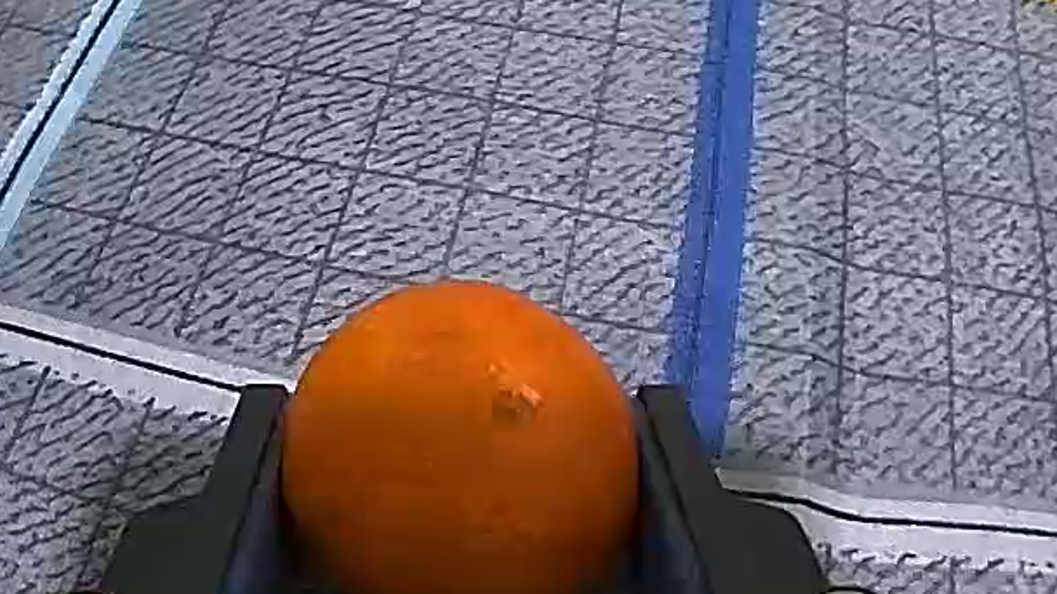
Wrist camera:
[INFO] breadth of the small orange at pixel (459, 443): 3.7 cm
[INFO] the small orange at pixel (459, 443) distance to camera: 9.7 cm
